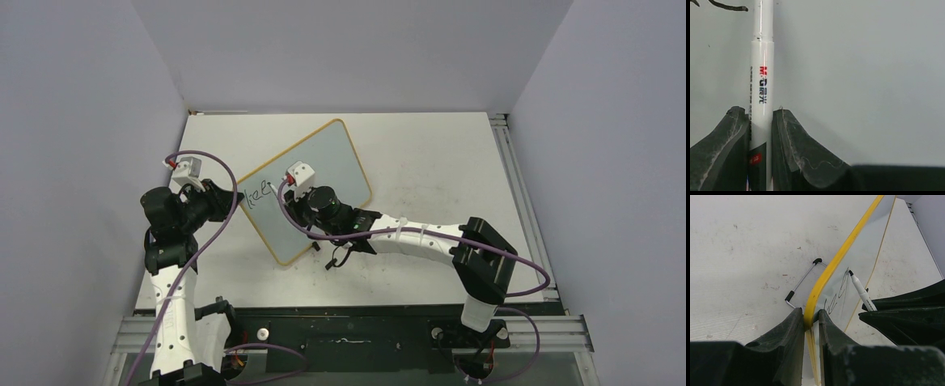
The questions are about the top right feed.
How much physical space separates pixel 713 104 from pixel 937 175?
6.36 inches

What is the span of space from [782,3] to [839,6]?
26mm

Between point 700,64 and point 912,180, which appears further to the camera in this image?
point 700,64

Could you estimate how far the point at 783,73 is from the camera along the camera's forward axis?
16.6 centimetres

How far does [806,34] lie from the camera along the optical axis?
153mm

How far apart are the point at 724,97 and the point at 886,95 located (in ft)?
0.291

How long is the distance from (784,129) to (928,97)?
0.094 metres

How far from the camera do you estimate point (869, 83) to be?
170 mm

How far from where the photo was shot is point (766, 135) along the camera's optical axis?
0.418ft

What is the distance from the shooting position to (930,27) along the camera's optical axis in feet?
0.496

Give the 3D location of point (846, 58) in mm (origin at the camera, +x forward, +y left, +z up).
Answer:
(161, -14, 19)

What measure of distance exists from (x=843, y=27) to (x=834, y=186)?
4.67 inches

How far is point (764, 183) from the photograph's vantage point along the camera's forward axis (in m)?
0.129

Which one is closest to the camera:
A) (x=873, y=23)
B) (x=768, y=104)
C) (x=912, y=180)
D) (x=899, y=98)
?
(x=912, y=180)

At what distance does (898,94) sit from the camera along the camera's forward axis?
0.568 ft

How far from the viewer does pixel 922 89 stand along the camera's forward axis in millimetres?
171

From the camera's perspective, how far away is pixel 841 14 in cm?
14.7

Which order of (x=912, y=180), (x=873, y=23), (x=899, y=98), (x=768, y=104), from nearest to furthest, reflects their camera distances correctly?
(x=912, y=180)
(x=768, y=104)
(x=873, y=23)
(x=899, y=98)

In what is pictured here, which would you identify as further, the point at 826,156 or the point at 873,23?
the point at 873,23

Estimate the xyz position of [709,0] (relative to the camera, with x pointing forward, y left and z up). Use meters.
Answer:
(0.141, 0.050, 0.045)

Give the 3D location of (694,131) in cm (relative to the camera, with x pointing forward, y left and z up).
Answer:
(19.3, 7.7, -2.3)

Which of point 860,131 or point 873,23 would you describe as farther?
point 860,131
